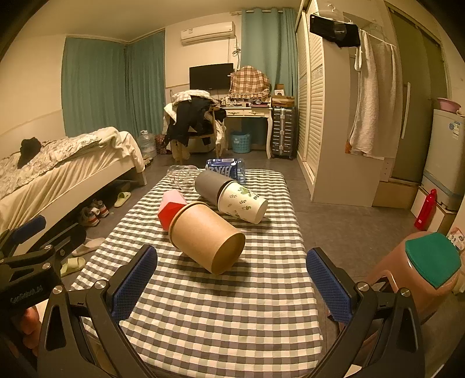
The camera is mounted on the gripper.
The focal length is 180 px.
Looking at this picture, how long is the brown paper cup at column 197, row 231?

About 11.4 cm.

Determine the physical width of the brown paper cup at column 197, row 231.

About 7.2 cm.

The brown paper cup at column 197, row 231 is how far from the camera?

About 23.2 cm.

